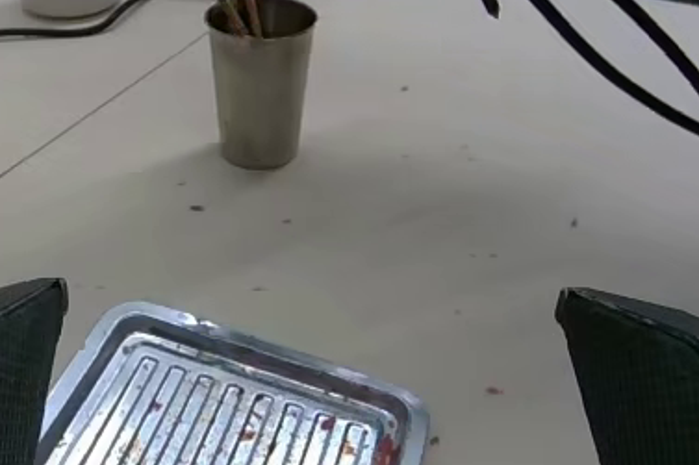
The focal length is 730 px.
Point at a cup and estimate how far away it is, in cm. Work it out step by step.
Pixel: (260, 75)
Endpoints: (216, 83), (305, 83)
Apparent size = 305 - 216 = 89 px
True size ~ 4.9 cm
Distance = focal length * true size / apparent size = 730 * 4.9 / 89 = 40.2 cm
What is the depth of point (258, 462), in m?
0.27
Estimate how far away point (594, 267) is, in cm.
36.1
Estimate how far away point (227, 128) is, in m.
0.42
